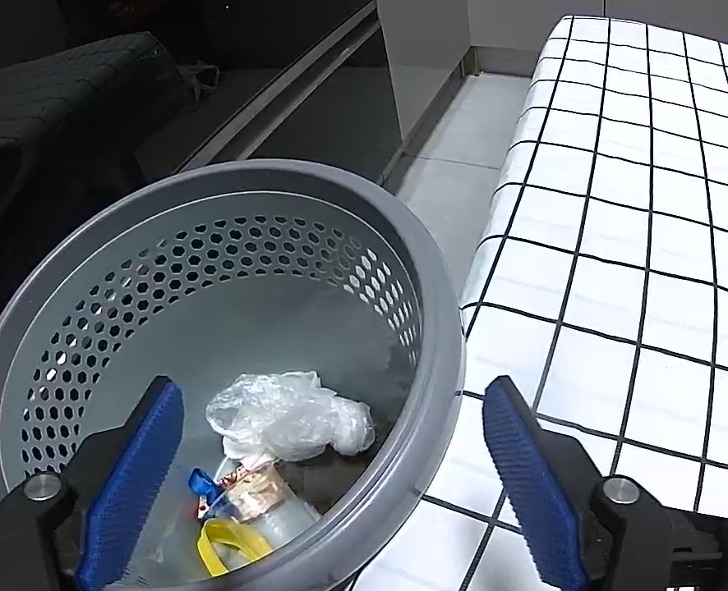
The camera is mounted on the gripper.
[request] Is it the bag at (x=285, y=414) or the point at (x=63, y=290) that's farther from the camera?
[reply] bag at (x=285, y=414)
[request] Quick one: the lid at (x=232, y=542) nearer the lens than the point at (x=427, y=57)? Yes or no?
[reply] yes
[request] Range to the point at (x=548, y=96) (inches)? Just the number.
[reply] 13.5
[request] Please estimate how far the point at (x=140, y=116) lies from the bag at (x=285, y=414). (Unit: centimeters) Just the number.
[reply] 28.3
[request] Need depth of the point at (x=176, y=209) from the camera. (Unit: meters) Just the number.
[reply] 0.312
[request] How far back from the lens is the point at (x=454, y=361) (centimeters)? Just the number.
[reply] 19.2
